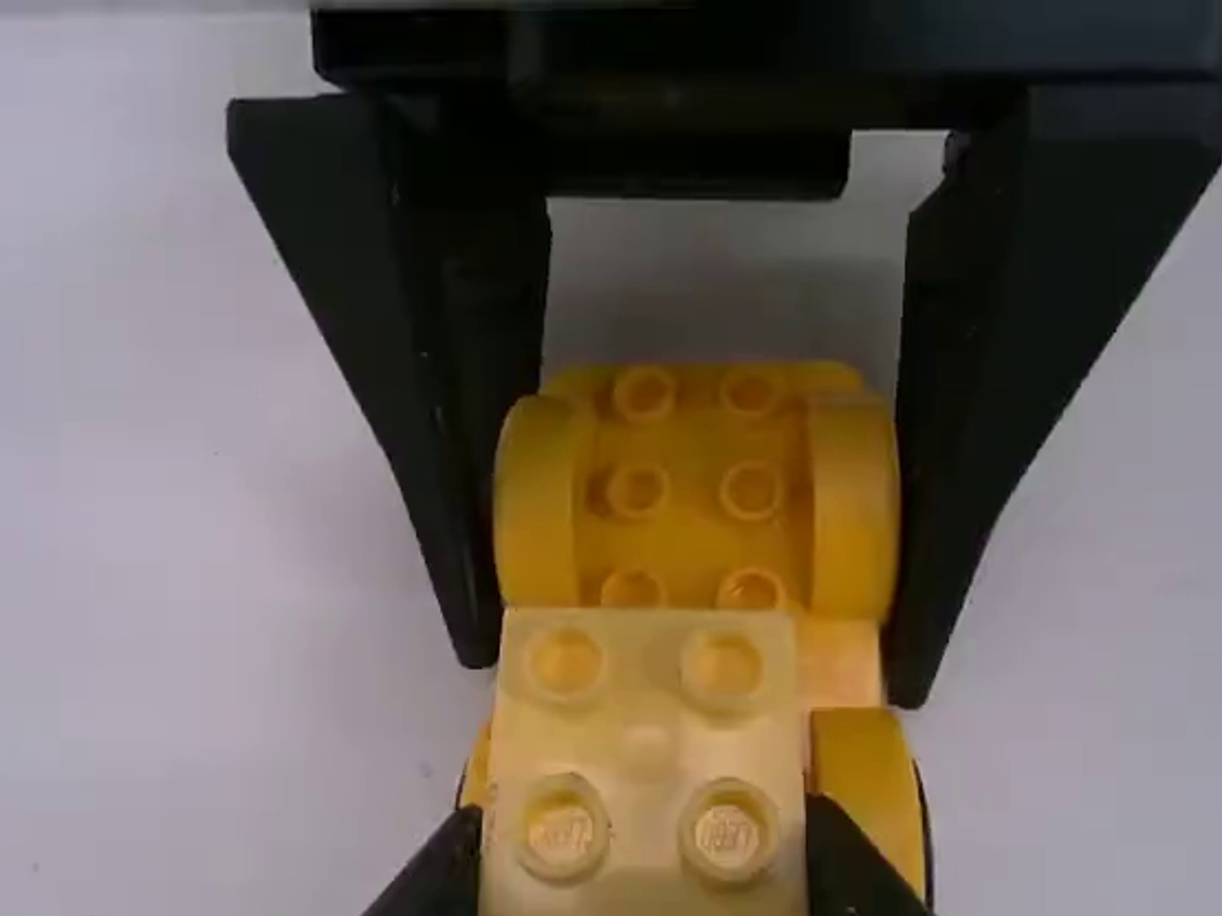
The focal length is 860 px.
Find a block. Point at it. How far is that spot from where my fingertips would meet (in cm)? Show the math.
Where the fingertips would meet: at (646, 849), depth ≈ 9.5 cm
Block: at (646, 901), depth ≈ 8.1 cm
Ahead = object depth - fingertip depth = 8.1 - 9.5 = -1.4 cm
Right of the fingertips ≈ 0.0 cm
Down from the fingertips ≈ 0.0 cm
Total distance = sqrt(ahead^2 + right^2 + down^2) = sqrt((-1.4)^2 + 0.0^2 + 0.0^2) = 1.4 cm
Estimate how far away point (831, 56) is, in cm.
8.4
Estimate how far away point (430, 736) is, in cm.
14.0
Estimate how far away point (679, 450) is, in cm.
11.3
